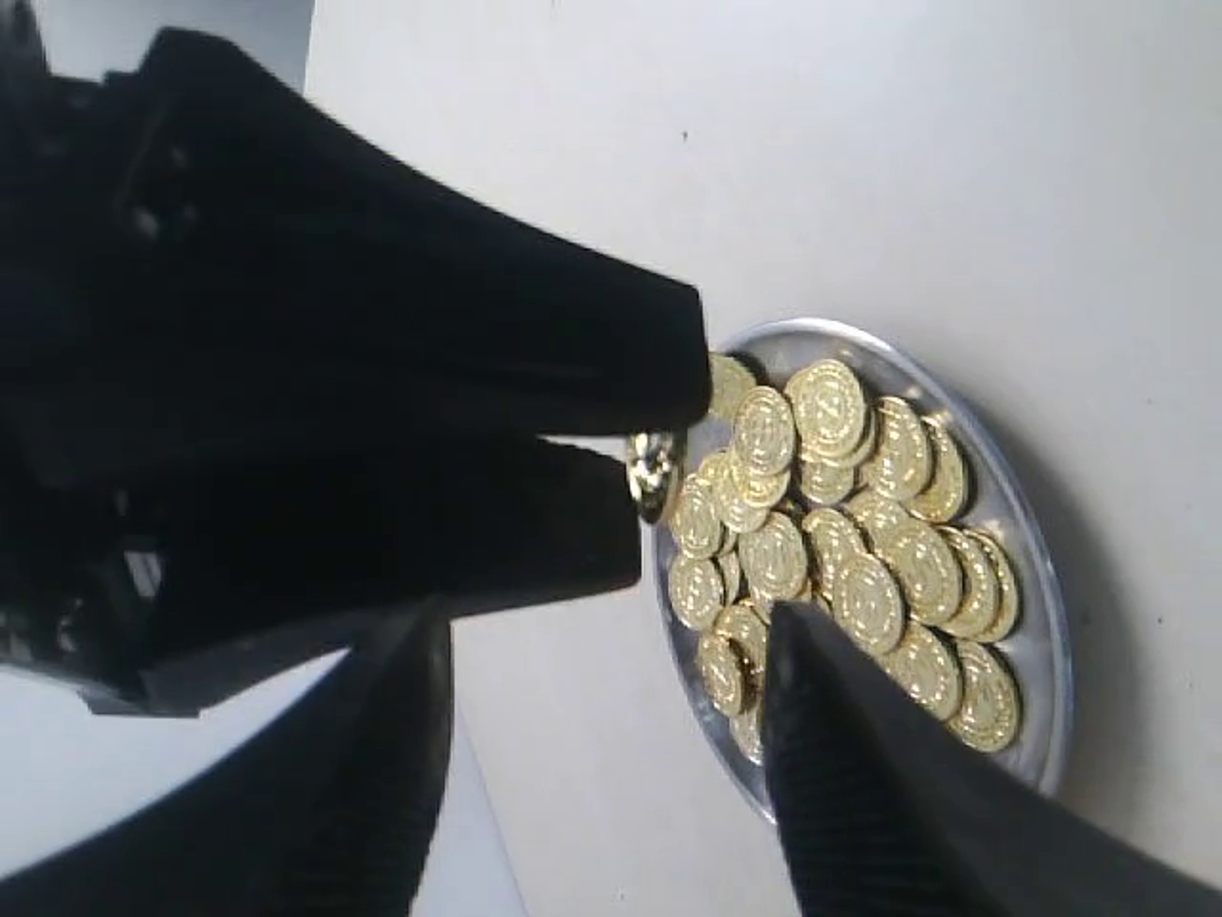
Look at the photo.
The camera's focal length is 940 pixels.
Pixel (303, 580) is 8.4 inches above the work surface.
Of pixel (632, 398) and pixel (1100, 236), pixel (632, 398) is higher.
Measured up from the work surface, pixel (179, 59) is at 9.0 inches.
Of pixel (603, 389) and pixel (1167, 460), pixel (603, 389) is higher.
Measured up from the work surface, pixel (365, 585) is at 8.1 inches.
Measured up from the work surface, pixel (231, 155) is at 8.8 inches.
